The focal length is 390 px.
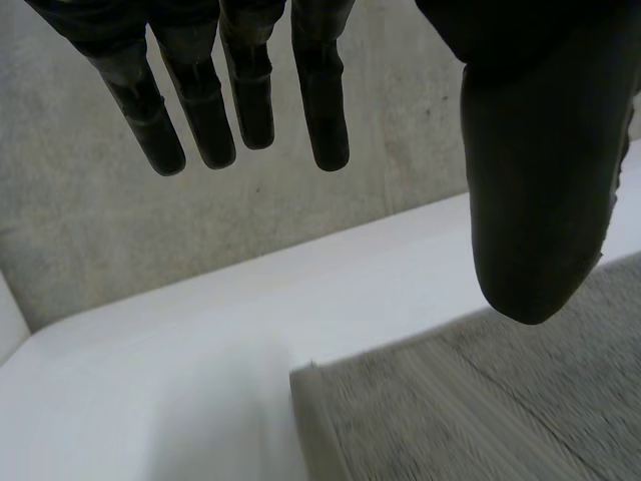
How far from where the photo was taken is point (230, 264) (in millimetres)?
607

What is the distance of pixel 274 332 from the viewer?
0.392m

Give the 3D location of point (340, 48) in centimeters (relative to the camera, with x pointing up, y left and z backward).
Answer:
(29.5, -2.8, -59.0)

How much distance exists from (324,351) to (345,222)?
33.3 centimetres

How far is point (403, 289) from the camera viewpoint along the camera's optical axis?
0.410 metres

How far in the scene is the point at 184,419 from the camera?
30.5cm

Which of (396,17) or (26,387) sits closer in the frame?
(26,387)

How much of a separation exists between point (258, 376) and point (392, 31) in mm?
547

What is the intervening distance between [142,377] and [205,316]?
4.16 inches

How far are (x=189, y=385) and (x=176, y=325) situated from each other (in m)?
0.125

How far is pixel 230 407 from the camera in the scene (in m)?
0.309

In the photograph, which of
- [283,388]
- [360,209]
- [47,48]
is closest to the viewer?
[283,388]

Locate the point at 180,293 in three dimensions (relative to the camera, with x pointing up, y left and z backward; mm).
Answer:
(-68, 196, -545)

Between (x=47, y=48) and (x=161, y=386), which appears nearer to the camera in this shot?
(x=161, y=386)

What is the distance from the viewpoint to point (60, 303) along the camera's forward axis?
549 millimetres

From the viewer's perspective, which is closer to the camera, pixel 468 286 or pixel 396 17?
pixel 468 286

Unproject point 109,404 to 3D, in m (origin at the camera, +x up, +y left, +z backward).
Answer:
(-0.139, 0.184, -0.338)

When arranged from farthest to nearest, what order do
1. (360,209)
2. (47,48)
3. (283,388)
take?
(360,209) > (47,48) > (283,388)

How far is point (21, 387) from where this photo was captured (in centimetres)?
39.5

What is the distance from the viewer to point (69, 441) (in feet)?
1.005

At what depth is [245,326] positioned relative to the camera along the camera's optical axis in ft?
1.361

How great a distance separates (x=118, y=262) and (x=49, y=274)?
3.51 inches

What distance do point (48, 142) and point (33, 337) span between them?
0.255 m
